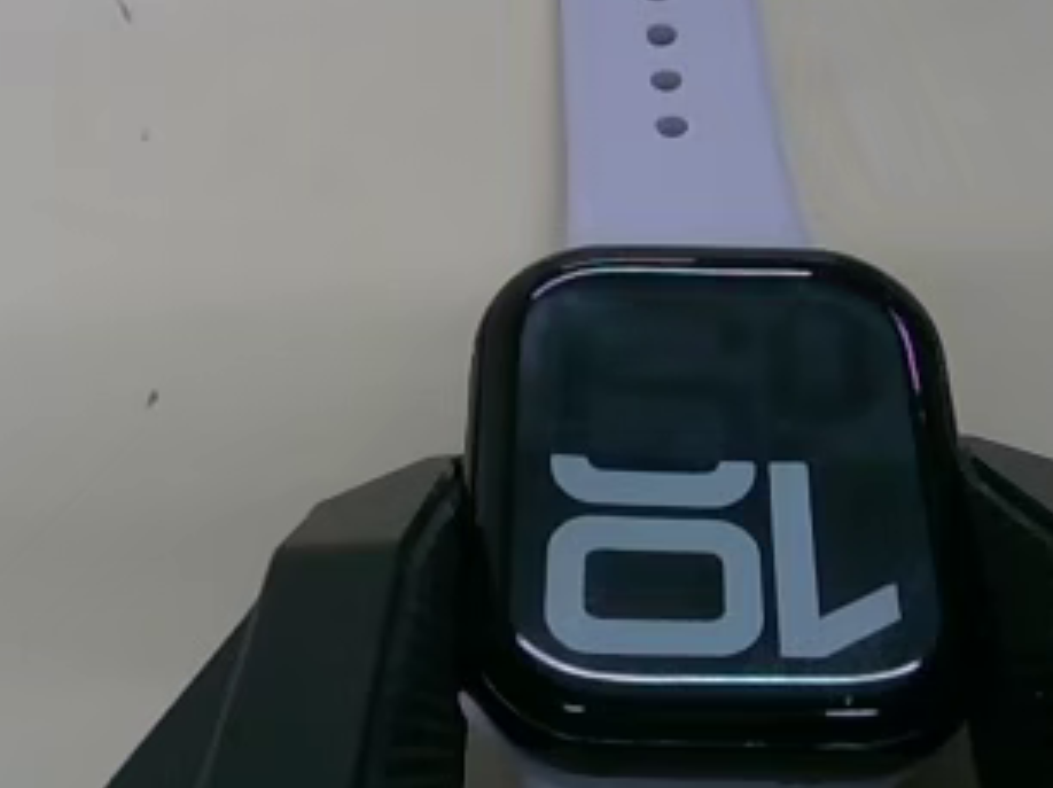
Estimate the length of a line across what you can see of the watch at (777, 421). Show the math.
Actual span ≈ 3.2 cm
Edge pixels: (473, 421), (951, 421)
Apparent span = 951 - 473 = 478 px
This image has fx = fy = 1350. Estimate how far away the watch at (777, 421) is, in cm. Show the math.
Depth = focal length * actual span / apparent span = 1350 * 3.2 / 478 = 9.0 cm
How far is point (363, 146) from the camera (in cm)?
14.0
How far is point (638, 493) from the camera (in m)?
0.088
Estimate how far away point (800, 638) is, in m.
0.082
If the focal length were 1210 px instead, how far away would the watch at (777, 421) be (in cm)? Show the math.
Depth = focal length * actual span / apparent span = 1210 * 3.2 / 478 = 8.1 cm
